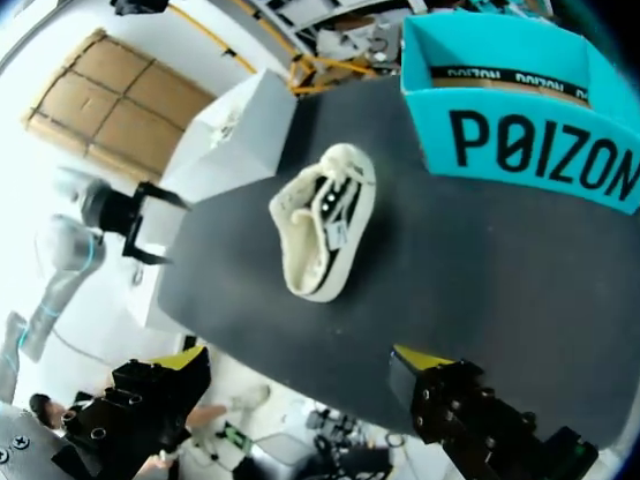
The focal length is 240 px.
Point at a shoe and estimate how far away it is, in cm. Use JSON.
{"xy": [321, 211], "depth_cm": 29.5}
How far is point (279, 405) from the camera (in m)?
1.15
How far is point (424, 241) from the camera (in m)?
0.29
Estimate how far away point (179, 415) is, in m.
0.07
